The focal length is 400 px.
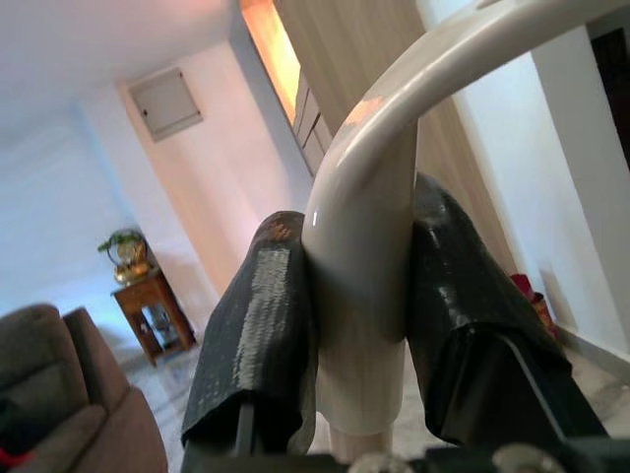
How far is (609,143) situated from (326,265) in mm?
1125

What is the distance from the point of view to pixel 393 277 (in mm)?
72

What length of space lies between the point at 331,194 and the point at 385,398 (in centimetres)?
5.9

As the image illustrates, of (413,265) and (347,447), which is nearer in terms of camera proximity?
(413,265)

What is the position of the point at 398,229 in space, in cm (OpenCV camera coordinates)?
(1.4, 0.0, 6.7)

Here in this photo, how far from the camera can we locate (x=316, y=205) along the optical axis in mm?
69

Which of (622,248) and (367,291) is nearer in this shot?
(367,291)

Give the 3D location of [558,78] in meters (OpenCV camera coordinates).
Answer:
(0.561, -0.347, 0.899)

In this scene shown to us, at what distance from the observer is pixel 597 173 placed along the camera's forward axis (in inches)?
37.08

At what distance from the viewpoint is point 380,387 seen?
0.301ft

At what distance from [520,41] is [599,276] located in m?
1.174

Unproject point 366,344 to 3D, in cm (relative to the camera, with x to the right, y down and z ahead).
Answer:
(1.1, 2.3, 8.1)

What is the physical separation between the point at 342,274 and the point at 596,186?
1112mm

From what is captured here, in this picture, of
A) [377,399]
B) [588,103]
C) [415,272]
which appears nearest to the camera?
[415,272]

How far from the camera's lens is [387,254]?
2.75 inches

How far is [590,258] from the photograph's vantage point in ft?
3.360

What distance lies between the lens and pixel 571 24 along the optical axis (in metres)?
0.080

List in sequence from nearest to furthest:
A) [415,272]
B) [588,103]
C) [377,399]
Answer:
1. [415,272]
2. [377,399]
3. [588,103]

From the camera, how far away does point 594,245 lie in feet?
3.236

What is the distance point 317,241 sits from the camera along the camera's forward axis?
0.071m

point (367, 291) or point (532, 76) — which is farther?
point (532, 76)

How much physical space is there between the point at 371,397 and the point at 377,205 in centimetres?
5.1
